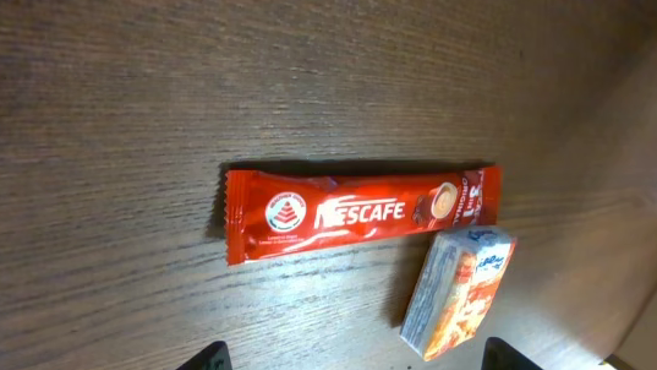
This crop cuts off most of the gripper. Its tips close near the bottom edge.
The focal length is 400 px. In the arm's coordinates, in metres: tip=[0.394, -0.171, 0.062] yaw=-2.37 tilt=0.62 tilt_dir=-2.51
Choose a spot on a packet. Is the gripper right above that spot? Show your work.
Packet: at (291, 215)
Spot straight below the gripper: (252, 238)
Offset right in the picture ≈ 0.016 m
Offset up in the picture ≈ 0.005 m
Picture right, in the arm's axes = (cos(yaw), sin(yaw)) = (cos(-2.37), sin(-2.37)) = (-0.717, -0.697)
Picture up, in the arm's axes = (-sin(yaw), cos(yaw)) = (0.697, -0.717)
Move = offset right × picture right + offset up × picture up = 0.016 × (-0.717, -0.697) + 0.005 × (0.697, -0.717) = (-0.008, -0.015) m
Target = tip + move = (0.394, -0.171) + (-0.008, -0.015) = (0.386, -0.186) m
Distance to move = √((-0.008)² + (-0.015)²) = 0.017 m
Lined up (within 0.02 m)? 0.017 < 0.02, so yes
